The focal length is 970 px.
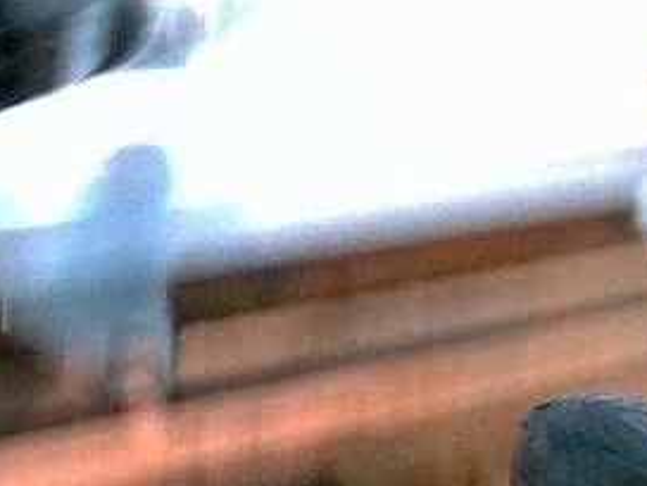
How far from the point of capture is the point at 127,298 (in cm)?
22.8

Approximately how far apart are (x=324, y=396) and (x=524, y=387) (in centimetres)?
5.0

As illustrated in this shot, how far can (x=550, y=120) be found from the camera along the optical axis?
11.25 inches

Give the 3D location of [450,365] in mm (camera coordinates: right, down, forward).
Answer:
(29, 29, 231)

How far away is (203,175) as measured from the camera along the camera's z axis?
0.241m

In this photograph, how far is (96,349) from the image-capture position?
21.3 centimetres

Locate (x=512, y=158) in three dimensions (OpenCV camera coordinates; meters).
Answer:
(0.050, -0.022, 0.280)

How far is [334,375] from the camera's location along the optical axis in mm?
220

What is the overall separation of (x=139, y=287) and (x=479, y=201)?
4.05 inches

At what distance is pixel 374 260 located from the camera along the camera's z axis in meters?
0.265

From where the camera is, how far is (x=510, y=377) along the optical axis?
0.761 feet

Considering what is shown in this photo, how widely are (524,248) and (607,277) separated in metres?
0.022

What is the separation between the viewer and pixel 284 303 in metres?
0.243

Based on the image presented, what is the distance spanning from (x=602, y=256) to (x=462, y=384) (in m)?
0.077

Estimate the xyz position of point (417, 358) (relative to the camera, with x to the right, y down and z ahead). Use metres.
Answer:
(0.021, 0.027, 0.232)

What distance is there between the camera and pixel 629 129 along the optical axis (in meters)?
0.296
